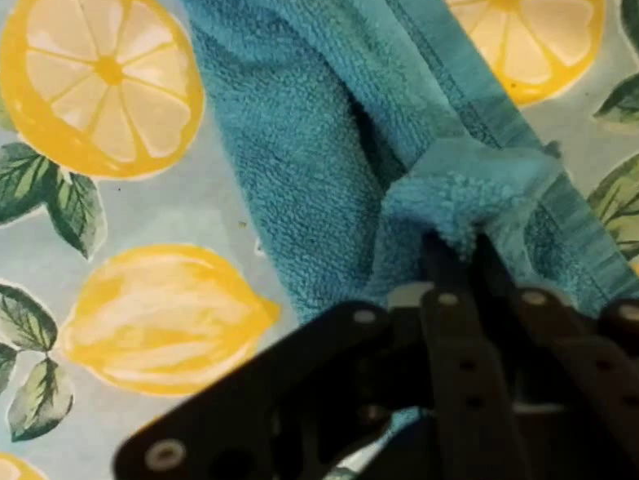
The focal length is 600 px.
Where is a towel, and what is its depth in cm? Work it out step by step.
Position in the image: (292, 91)
Endpoints: (247, 206), (476, 49)
Size in pixels = sqrt((476 - 247)^2 + (206 - 49)^2) = 278 px
Actual size: about 10.1 cm
Depth = focal length * actual size / size in pixels = 600 * 10.1 / 278 = 21.8 cm
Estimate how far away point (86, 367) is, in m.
0.25
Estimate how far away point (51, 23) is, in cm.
22.2
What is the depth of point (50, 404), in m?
0.26
